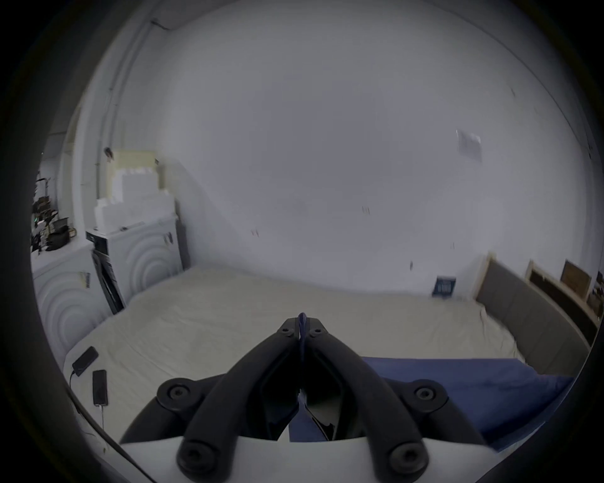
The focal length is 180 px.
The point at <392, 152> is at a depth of 80.8 centimeters.
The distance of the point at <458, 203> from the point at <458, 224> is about 13.0 centimeters.
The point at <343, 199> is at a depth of 93.4 centimeters.
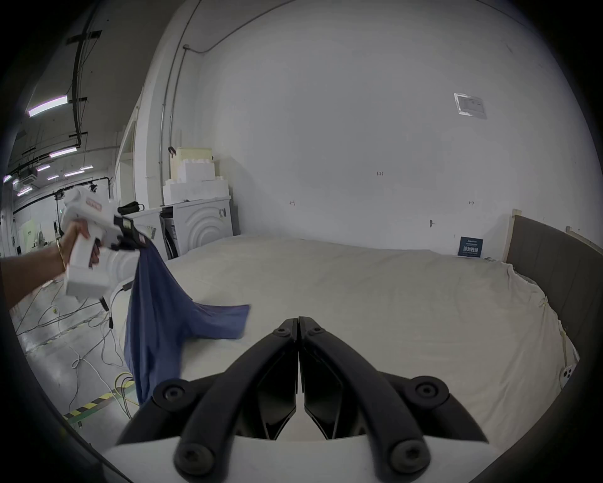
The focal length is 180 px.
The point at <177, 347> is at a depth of 32.6 centimeters.
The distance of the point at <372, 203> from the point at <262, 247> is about 74.7 centimeters.
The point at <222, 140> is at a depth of 152.7 centimeters.
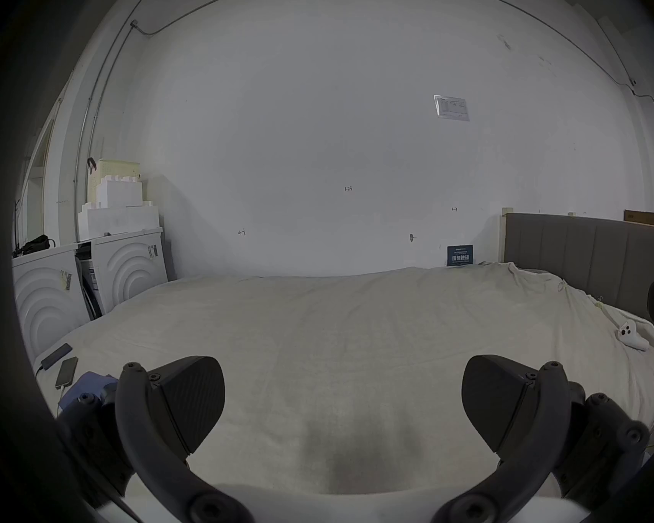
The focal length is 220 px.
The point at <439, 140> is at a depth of 99.3 centimeters.
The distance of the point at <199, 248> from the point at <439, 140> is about 162.4 centimeters.
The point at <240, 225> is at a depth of 122.6 centimeters.
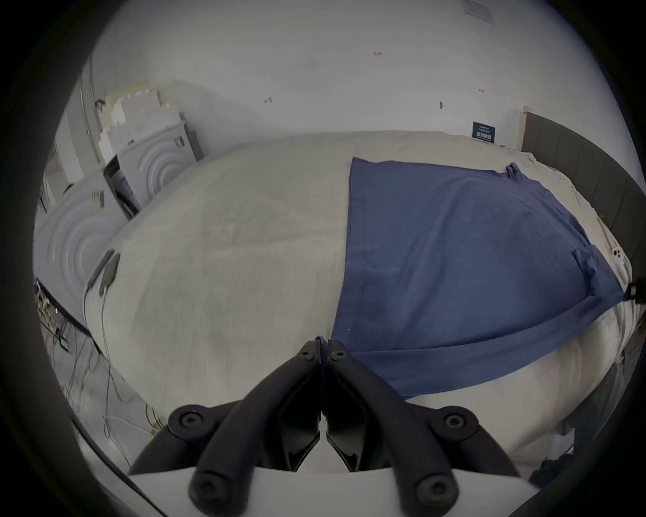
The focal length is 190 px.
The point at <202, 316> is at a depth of 19.3 centimeters.
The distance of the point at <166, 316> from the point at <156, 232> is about 32.7 centimeters.
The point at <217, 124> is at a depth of 93.9 centimeters.
